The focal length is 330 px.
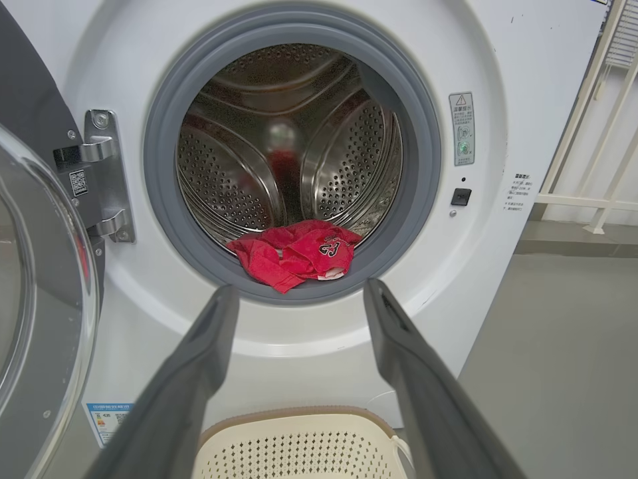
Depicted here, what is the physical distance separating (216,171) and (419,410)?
633mm

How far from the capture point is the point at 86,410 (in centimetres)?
44.8

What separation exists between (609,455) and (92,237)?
0.90 m

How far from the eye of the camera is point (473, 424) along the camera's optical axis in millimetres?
58

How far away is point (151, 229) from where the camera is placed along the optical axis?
35.2 cm

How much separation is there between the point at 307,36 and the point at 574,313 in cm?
113.6

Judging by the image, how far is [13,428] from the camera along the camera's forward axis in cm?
22.4

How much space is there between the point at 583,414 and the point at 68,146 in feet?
3.15

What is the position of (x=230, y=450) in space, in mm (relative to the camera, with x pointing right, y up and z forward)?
(-122, -293, 454)

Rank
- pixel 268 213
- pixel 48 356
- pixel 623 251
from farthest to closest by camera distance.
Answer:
pixel 623 251, pixel 268 213, pixel 48 356

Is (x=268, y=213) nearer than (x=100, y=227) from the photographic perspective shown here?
No

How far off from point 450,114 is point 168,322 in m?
0.40

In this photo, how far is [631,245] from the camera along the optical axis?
130.7 cm

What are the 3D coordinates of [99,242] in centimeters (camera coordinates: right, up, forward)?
(-20.8, -0.3, 30.2)

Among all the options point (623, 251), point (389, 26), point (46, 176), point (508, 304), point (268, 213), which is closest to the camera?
point (46, 176)

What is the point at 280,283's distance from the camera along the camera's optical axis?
1.380 ft

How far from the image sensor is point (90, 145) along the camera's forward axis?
272mm

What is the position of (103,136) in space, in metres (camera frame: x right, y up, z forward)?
(-0.203, 0.097, 0.296)

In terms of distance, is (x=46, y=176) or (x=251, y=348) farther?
(x=251, y=348)

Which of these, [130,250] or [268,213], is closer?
[130,250]

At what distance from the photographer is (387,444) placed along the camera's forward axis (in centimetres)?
44.9

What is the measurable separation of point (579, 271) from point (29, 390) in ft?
5.13

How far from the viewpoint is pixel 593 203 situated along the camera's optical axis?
1326 mm
